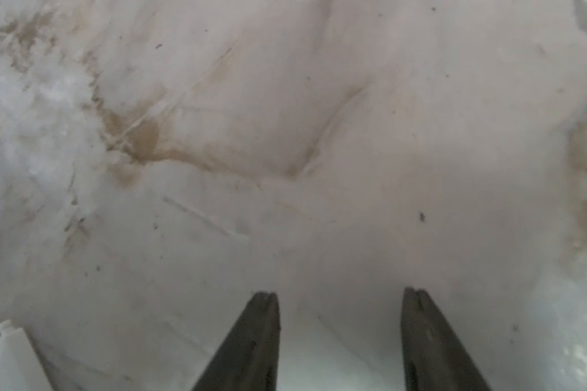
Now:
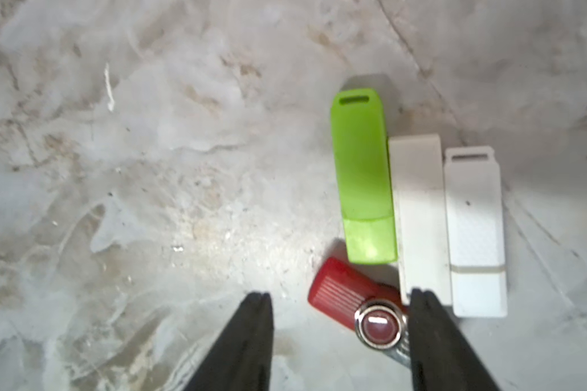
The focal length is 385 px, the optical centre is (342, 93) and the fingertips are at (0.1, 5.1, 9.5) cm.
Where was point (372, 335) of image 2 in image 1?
out of view
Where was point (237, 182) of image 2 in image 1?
out of view
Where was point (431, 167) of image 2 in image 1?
out of view
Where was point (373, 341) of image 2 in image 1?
out of view
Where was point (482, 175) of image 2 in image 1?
out of view
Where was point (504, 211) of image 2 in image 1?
[51, 374]
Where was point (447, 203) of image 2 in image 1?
out of view
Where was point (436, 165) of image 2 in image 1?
out of view
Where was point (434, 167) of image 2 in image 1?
out of view
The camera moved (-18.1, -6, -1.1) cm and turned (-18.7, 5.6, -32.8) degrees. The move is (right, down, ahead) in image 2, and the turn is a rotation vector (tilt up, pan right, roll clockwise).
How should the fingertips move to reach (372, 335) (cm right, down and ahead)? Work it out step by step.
Same point in image 1: out of view, so can't triangulate
Depth ≈ 13.8 cm
Right of the camera ≈ 1.1 cm
Down from the camera ≈ 8.1 cm
From the fingertips = (right, down, depth) − fingertips = (1.1, 8.1, 13.8) − (0.1, 5.1, 9.5) = (1.0, 3.0, 4.3) cm
Between the fingers? no
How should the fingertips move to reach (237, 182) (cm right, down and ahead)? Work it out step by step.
Same point in image 1: out of view, so can't triangulate
Depth ≈ 15.1 cm
Right of the camera ≈ -4.1 cm
Down from the camera ≈ 3.3 cm
From the fingertips = (right, down, depth) − fingertips = (-4.1, 3.3, 15.1) − (0.1, 5.1, 9.5) = (-4.2, -1.8, 5.6) cm
Between the fingers? no
